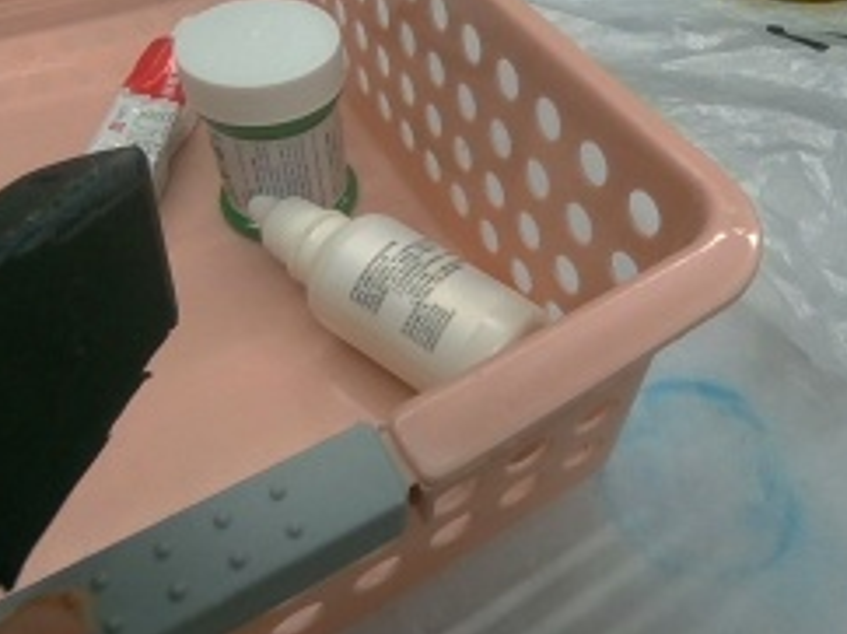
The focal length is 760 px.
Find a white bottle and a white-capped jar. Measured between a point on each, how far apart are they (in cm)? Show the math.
White bottle: at (421, 313), depth ~ 16.3 cm
White-capped jar: at (257, 50), depth ~ 18.4 cm
Offset in the image plane ~ 7.4 cm
Depth offset = 18.4 - 16.3 = 2.1 cm
Straight-line distance = sqrt(offset in the image plane**2 + depth offset**2) = sqrt(7.4**2 + 2.1**2) = 7.7 cm
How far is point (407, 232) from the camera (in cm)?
17.9
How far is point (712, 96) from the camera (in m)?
0.271
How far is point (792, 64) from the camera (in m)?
0.288
